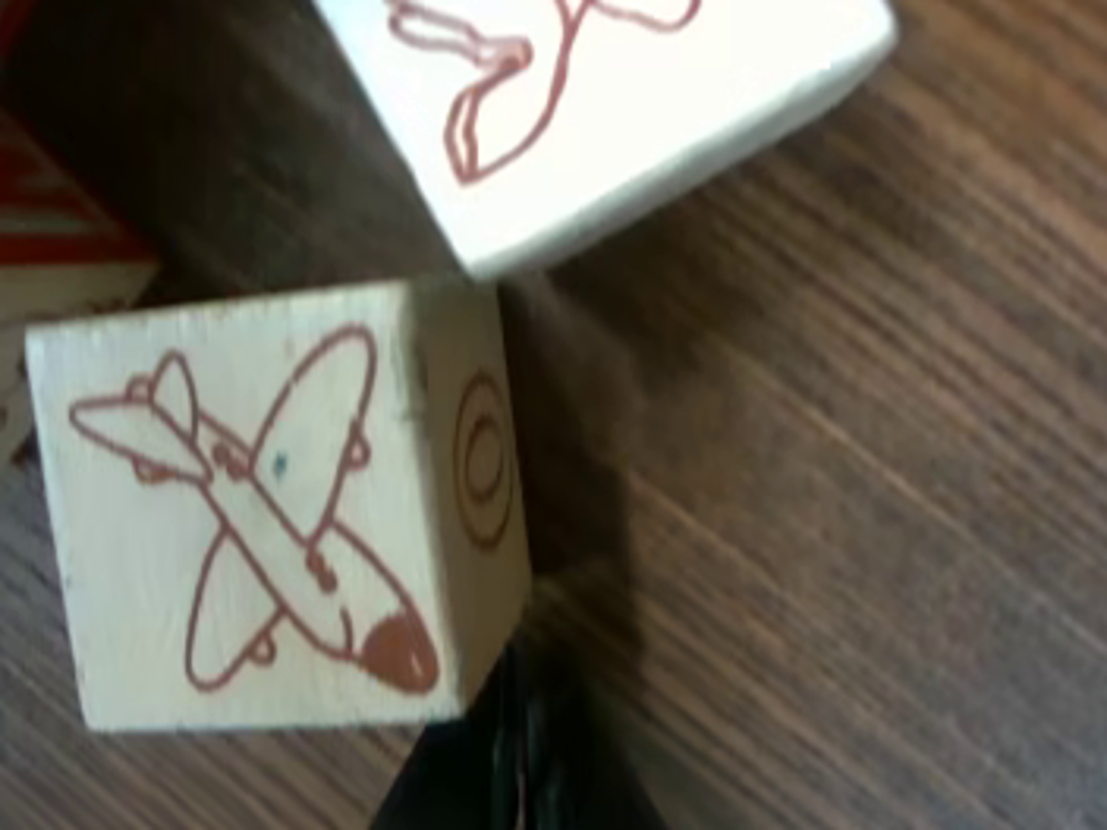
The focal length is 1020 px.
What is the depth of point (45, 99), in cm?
10.2
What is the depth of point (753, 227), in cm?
9.2
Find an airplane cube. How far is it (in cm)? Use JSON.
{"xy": [272, 429], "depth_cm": 6.9}
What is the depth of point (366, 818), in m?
0.104
